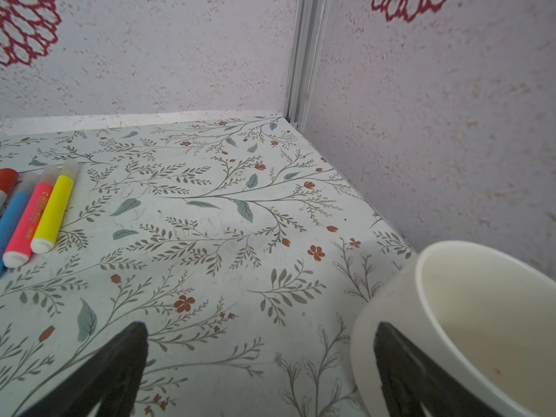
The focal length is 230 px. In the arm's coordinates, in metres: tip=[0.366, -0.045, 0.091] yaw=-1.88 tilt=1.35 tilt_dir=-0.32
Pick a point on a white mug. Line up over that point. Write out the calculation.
White mug: at (471, 307)
Spot straight below the gripper: (254, 397)
Error right in the picture ≈ 0.132 m
Error up in the picture ≈ 0.031 m
Picture right, in the arm's axes = (cos(yaw), sin(yaw)) = (cos(-1.88), sin(-1.88)) = (-0.304, -0.953)
Picture up, in the arm's axes = (-sin(yaw), cos(yaw)) = (0.953, -0.304)
Move = error right × picture right + error up × picture up = 0.132 × (-0.304, -0.953) + 0.031 × (0.953, -0.304) = (-0.011, -0.135) m
New position = tip + move = (0.366, -0.045) + (-0.011, -0.135) = (0.355, -0.180) m
Distance to move = √((-0.011)² + (-0.135)²) = 0.135 m
Lined up already (within 0.02 m)? 0.135 ≥ 0.02, so no
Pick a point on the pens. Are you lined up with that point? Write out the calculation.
Pens: at (10, 220)
Spot straight below the gripper: (254, 397)
Error right in the picture ≈ -0.229 m
Error up in the picture ≈ 0.119 m
Picture right, in the arm's axes = (cos(yaw), sin(yaw)) = (cos(-1.88), sin(-1.88)) = (-0.304, -0.953)
Picture up, in the arm's axes = (-sin(yaw), cos(yaw)) = (0.953, -0.304)
Move = error right × picture right + error up × picture up = -0.229 × (-0.304, -0.953) + 0.119 × (0.953, -0.304) = (0.183, 0.182) m
New position = tip + move = (0.366, -0.045) + (0.183, 0.182) = (0.549, 0.137) m
Distance to move = √(0.183² + 0.182²) = 0.258 m
Lined up (within 0.02 m)? 0.258 ≥ 0.02, so no
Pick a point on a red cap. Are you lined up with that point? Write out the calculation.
Red cap: at (5, 178)
Spot straight below the gripper: (254, 397)
Error right in the picture ≈ -0.279 m
Error up in the picture ≈ 0.177 m
Picture right, in the arm's axes = (cos(yaw), sin(yaw)) = (cos(-1.88), sin(-1.88)) = (-0.304, -0.953)
Picture up, in the arm's axes = (-sin(yaw), cos(yaw)) = (0.953, -0.304)
Move = error right × picture right + error up × picture up = -0.279 × (-0.304, -0.953) + 0.177 × (0.953, -0.304) = (0.253, 0.212) m
New position = tip + move = (0.366, -0.045) + (0.253, 0.212) = (0.619, 0.167) m
Distance to move = √(0.253² + 0.212²) = 0.330 m
Lined up (within 0.02 m)? 0.330 ≥ 0.02, so no
